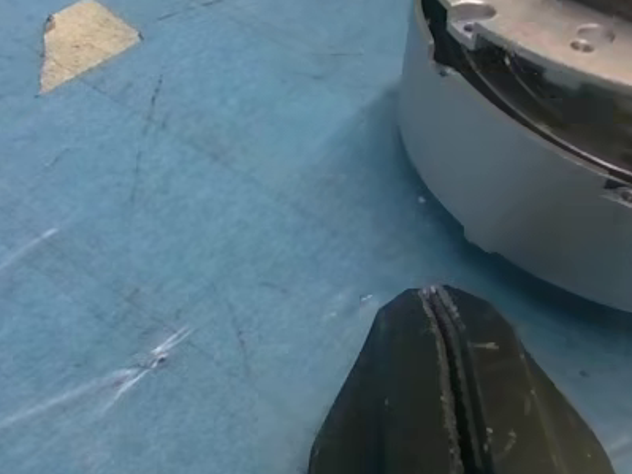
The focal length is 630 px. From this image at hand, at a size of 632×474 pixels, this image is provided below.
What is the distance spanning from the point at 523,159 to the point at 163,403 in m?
0.07

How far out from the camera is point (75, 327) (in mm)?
103

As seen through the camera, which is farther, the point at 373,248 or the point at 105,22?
the point at 105,22

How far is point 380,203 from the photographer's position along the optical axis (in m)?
0.12

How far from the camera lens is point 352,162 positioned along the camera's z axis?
0.13 m

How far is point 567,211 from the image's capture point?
91 mm

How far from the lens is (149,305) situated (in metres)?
0.11

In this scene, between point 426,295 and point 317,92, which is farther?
point 317,92

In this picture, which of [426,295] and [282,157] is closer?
[426,295]

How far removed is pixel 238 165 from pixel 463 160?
0.05 m

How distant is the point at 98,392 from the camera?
96mm

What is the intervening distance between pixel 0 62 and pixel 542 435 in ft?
0.46

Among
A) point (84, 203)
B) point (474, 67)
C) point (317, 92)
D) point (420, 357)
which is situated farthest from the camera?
point (317, 92)

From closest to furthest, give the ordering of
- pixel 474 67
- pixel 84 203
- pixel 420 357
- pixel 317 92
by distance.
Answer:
1. pixel 420 357
2. pixel 474 67
3. pixel 84 203
4. pixel 317 92

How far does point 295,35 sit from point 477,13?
0.233 ft

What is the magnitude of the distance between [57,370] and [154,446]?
0.02m

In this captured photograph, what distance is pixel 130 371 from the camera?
0.10 meters

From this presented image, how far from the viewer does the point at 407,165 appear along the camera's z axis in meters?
0.13

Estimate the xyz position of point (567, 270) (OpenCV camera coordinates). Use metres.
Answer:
(0.040, 0.005, 0.096)

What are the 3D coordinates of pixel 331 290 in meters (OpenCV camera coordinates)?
(0.003, 0.009, 0.108)

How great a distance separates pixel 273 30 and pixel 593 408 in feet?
0.38

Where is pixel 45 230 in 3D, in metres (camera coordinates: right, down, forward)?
(-0.049, -0.001, 0.116)

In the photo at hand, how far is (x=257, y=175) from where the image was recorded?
0.13 metres
